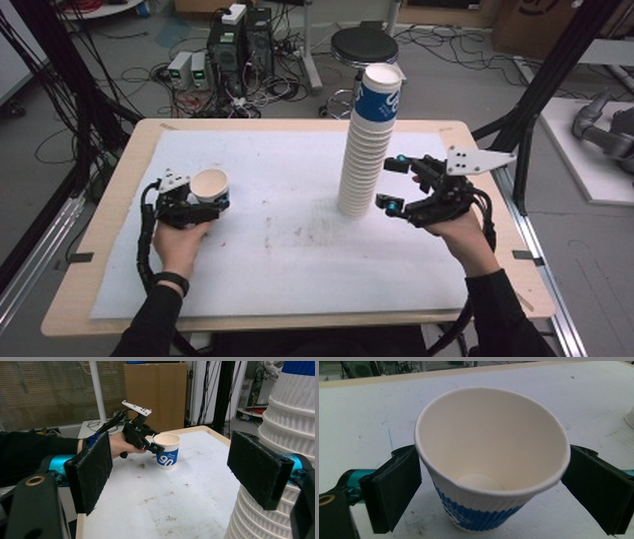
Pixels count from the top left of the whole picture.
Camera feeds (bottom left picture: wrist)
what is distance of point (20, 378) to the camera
Around 2003 mm
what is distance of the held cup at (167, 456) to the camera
Around 468 mm
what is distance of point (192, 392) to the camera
Around 2100 mm
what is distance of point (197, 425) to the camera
Around 1486 mm
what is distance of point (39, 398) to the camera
Around 2158 mm
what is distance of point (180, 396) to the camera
Around 2050 mm
